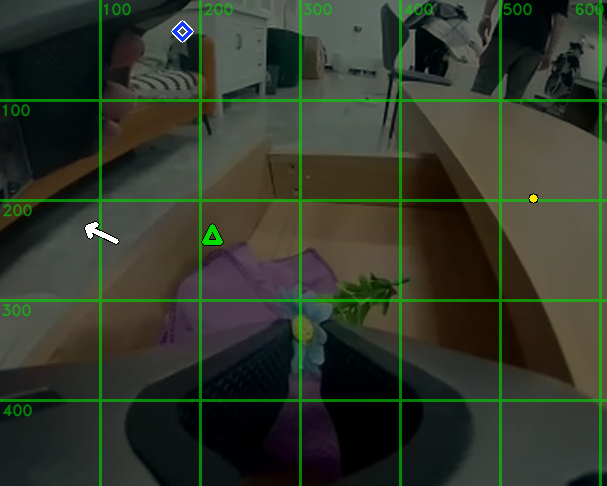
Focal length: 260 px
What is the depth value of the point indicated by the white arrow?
Approx. 29.1 inches.
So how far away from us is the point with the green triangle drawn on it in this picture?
Approx. 8.5 inches.
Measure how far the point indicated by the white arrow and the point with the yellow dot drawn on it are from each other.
Approx. 41.7 inches.
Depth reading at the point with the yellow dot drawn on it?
Approx. 4.8 inches.
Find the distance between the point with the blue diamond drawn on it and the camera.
Approx. 50.8 inches.
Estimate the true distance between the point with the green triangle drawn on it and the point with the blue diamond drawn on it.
Approx. 74.4 inches.
